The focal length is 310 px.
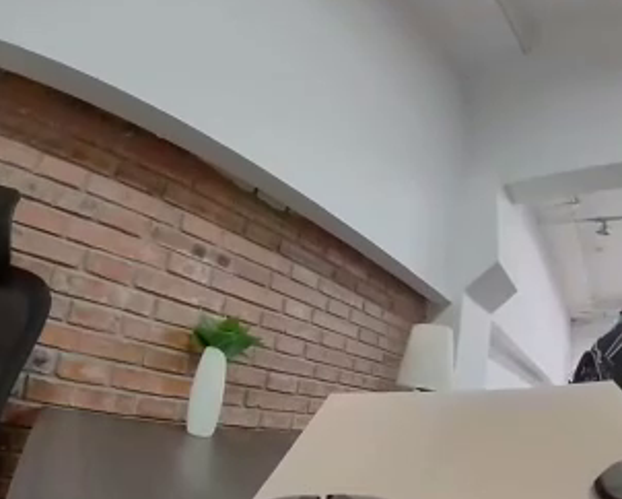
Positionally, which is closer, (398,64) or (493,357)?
(398,64)

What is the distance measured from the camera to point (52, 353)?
0.543 metres

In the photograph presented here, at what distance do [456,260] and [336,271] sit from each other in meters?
0.730

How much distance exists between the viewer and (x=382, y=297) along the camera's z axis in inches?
51.35

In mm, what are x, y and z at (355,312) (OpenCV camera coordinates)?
(172, 239, 1177)

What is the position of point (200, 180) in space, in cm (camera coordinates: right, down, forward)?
(-30.5, -20.1, 87.3)

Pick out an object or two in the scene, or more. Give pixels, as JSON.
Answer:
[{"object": "board", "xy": [487, 452]}]

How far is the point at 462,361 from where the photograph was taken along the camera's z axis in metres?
1.321

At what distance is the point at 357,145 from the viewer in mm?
1143

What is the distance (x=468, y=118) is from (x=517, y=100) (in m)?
0.338

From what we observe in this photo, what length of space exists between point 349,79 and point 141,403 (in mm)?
1286

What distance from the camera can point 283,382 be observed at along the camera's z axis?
90.4cm

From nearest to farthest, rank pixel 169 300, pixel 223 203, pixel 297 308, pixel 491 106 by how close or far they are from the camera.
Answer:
1. pixel 169 300
2. pixel 223 203
3. pixel 297 308
4. pixel 491 106

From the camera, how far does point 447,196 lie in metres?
1.587

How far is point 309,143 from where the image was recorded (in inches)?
38.93

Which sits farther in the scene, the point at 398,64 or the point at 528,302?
the point at 528,302

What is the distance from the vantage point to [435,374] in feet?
2.356

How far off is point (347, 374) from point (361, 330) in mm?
186
